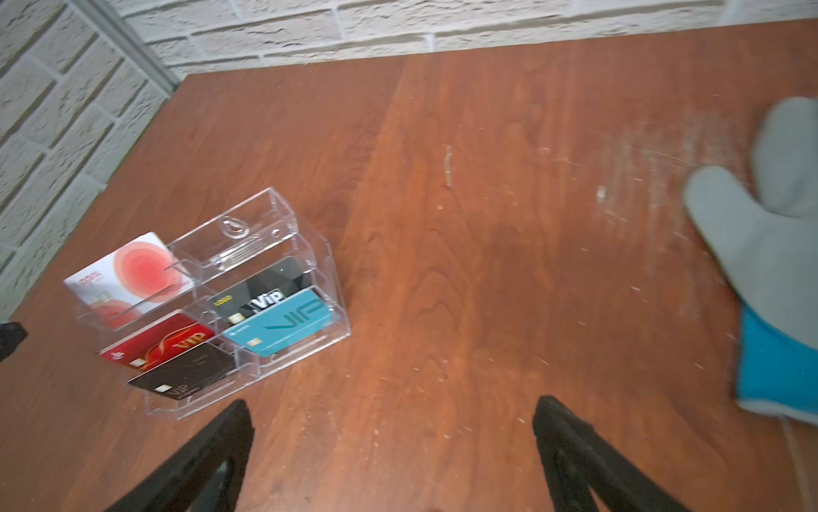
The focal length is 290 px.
If a plate must go to the right of both the teal credit card located at (x=299, y=315) and the red card located at (x=174, y=333) in the image, which one must it go beside, the teal credit card located at (x=299, y=315) or the red card located at (x=174, y=333)?
A. the red card
B. the teal credit card
B.

After turning the image 90 degrees clockwise, is the red card located at (x=174, y=333) above or below the teal credit card located at (x=299, y=315)?
A. above
B. below
A.

